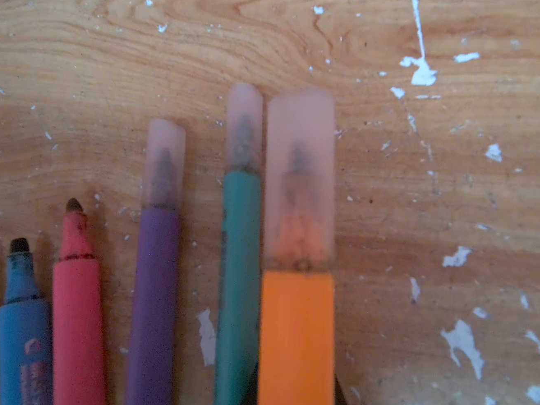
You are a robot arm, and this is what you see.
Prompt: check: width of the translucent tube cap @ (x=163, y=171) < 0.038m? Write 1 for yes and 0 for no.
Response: 1

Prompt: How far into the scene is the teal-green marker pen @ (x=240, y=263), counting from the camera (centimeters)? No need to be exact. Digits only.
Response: 10

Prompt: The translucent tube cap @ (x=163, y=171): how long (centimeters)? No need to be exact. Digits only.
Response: 3

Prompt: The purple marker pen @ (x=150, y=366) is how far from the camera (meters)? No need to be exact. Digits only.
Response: 0.10

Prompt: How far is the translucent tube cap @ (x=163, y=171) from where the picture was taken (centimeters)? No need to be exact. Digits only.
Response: 11

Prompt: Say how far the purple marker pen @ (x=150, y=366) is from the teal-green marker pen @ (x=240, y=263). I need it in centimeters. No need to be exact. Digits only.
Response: 5

